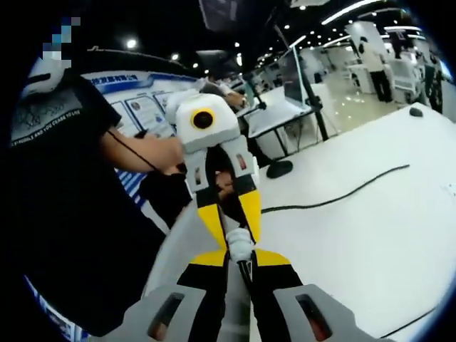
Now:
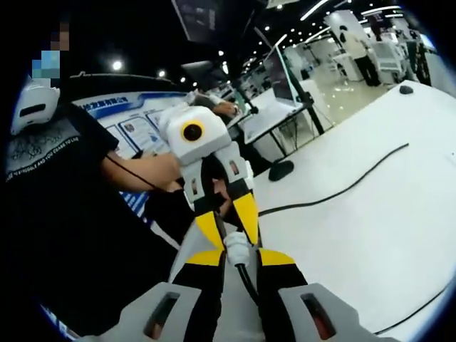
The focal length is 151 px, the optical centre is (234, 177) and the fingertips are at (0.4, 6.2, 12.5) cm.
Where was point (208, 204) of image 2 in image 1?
[211, 195]
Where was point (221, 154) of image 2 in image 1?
[229, 147]
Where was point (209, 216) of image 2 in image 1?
[212, 209]
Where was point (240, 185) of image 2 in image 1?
[246, 181]
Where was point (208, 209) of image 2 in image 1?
[211, 201]
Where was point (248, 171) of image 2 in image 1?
[255, 167]
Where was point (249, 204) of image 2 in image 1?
[255, 201]
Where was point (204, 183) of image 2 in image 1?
[208, 174]
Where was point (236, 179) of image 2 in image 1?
[243, 174]
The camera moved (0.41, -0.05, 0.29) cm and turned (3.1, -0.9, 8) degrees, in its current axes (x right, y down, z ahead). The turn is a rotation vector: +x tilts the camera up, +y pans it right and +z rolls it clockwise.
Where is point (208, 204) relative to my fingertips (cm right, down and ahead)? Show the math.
In image 1: (211, 195)
Lens distortion: small
With the camera's turn undone = (211, 195) rotated by (-3.1, 0.9, -8) degrees = (217, 206)
Disparity in x = 217 - 208 = 9 px, too small to triangulate
Estimated depth: about 16.3 cm
Right of the camera = (x - centre x) * depth / focal length = (208 - 234) * 16.3 / 151 = -2.8 cm
Down from the camera = (y - centre y) * depth / focal length = (204 - 177) * 16.3 / 151 = 2.9 cm
Offset = (right, down, depth) - fingertips = (-2.8, 2.9, 16.3) - (0.4, 6.2, 12.5) = (-3.2, -3.3, 3.8) cm
Is that point where the fingertips would close? no
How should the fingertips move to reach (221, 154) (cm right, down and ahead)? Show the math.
In image 1: (229, 147)
Lens distortion: small
With the camera's turn undone = (229, 147) rotated by (-3.1, 0.9, -8) degrees = (228, 156)
Disparity in x = 228 - 221 = 7 px, too small to triangulate
Estimated depth: about 19.3 cm
Right of the camera: about -1.6 cm
Down from the camera: about -2.8 cm
Offset = (right, down, depth) - fingertips = (-1.6, -2.8, 19.3) - (0.4, 6.2, 12.5) = (-2.0, -9.0, 6.8) cm
Is that point where the fingertips would close? no
